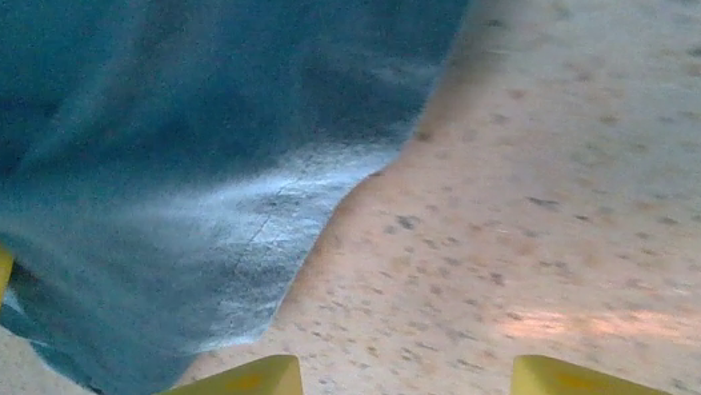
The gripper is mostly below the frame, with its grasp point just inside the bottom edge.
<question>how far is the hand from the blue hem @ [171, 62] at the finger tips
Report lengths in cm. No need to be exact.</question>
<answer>It's 12 centimetres.</answer>
